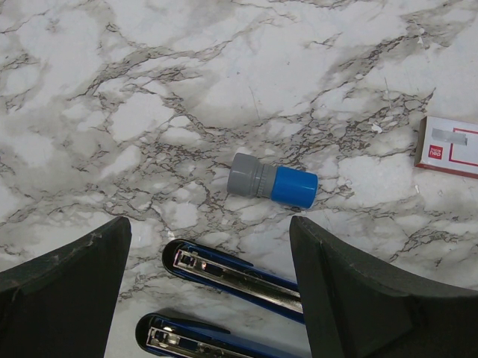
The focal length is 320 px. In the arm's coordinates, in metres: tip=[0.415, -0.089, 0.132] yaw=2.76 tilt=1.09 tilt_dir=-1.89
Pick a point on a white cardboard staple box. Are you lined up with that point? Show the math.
White cardboard staple box: pixel (473, 151)
Where the gripper would land, going straight down: (232, 236)
Error right in the image ≈ 0.185 m
Error up in the image ≈ 0.061 m
Image right, in the arm's axes = (cos(yaw), sin(yaw)) = (cos(2.76), sin(2.76)) = (-0.928, 0.372)
Image up, in the arm's axes = (-sin(yaw), cos(yaw)) = (-0.372, -0.928)
Move = error right * image right + error up * image up = 0.185 * (-0.928, 0.372) + 0.061 * (-0.372, -0.928) = (-0.194, 0.012) m
New position = tip + move = (0.415, -0.089) + (-0.194, 0.012) = (0.221, -0.077) m
Distance to move = sqrt((-0.194)^2 + 0.012^2) = 0.194 m
Lined up (within 0.02 m)? 0.194 >= 0.02, so no
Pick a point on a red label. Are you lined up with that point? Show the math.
Red label: pixel (436, 149)
Where the gripper would land, going straight down: (232, 236)
Error right in the image ≈ 0.158 m
Error up in the image ≈ 0.063 m
Image right, in the arm's axes = (cos(yaw), sin(yaw)) = (cos(2.76), sin(2.76)) = (-0.928, 0.372)
Image up, in the arm's axes = (-sin(yaw), cos(yaw)) = (-0.372, -0.928)
Move = error right * image right + error up * image up = 0.158 * (-0.928, 0.372) + 0.063 * (-0.372, -0.928) = (-0.170, 0.000) m
New position = tip + move = (0.415, -0.089) + (-0.170, 0.000) = (0.245, -0.089) m
Distance to move = sqrt((-0.170)^2 + 0.000^2) = 0.170 m
Lined up (within 0.02 m)? 0.170 >= 0.02, so no
